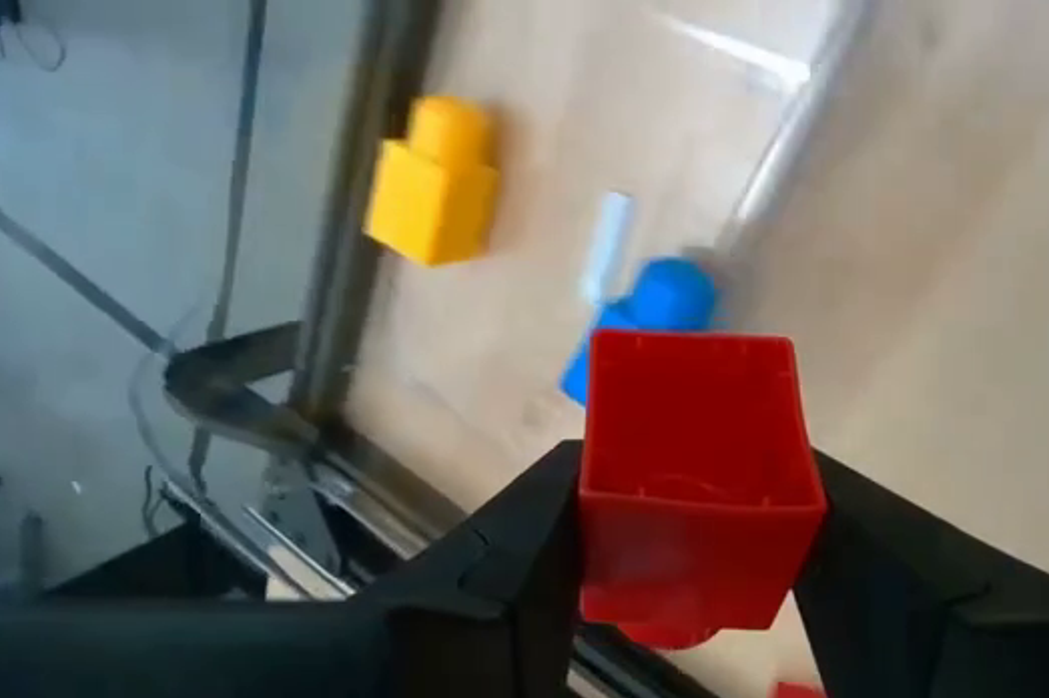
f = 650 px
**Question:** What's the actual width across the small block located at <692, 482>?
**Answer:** 32 millimeters

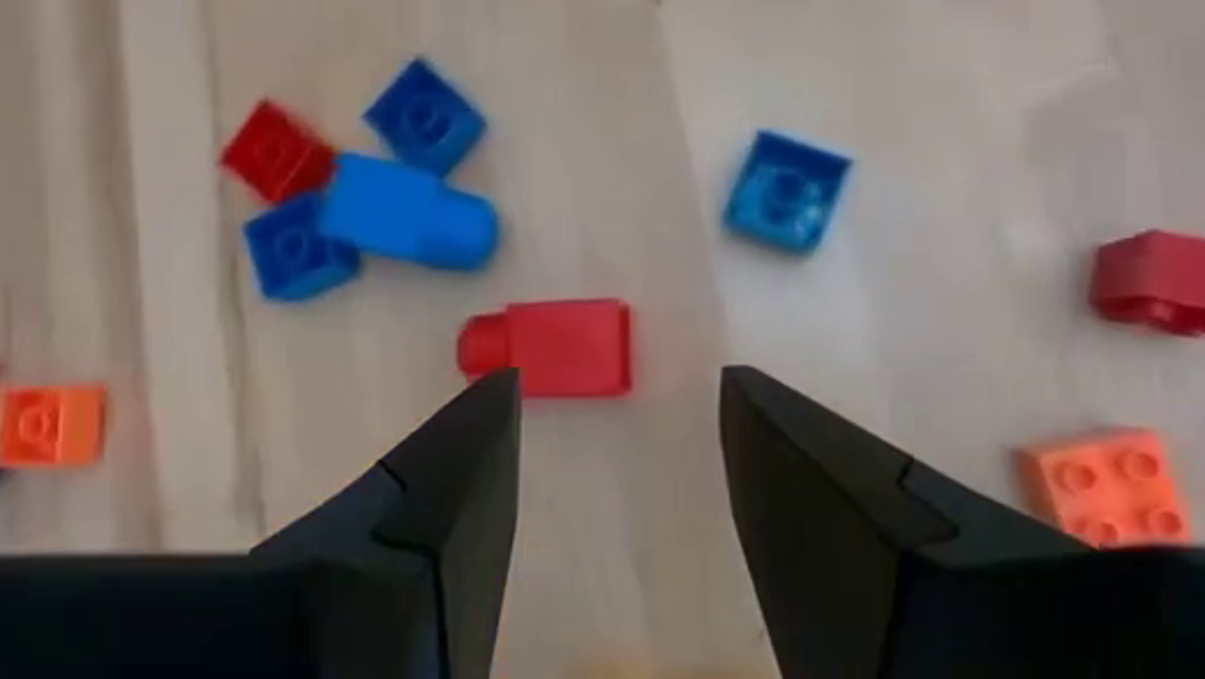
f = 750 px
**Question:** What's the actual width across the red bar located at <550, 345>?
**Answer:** 31 millimeters

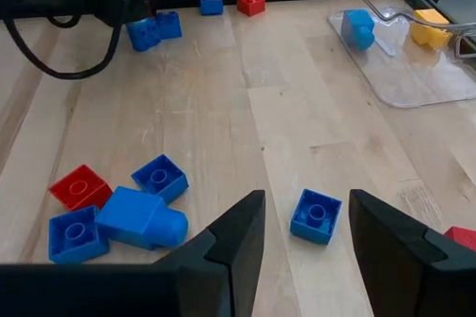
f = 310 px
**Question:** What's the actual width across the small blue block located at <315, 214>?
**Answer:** 33 millimeters

